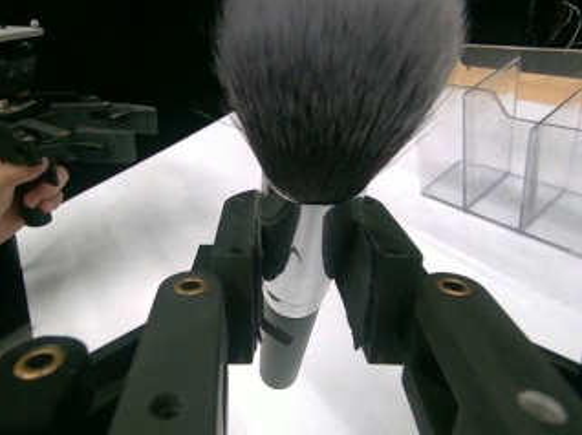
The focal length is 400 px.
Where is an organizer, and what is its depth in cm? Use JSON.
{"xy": [537, 137], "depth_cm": 22.0}
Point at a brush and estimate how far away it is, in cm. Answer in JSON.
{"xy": [335, 64], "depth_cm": 5.8}
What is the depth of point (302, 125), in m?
0.065
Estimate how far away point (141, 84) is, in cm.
105.8
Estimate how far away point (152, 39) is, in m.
1.033
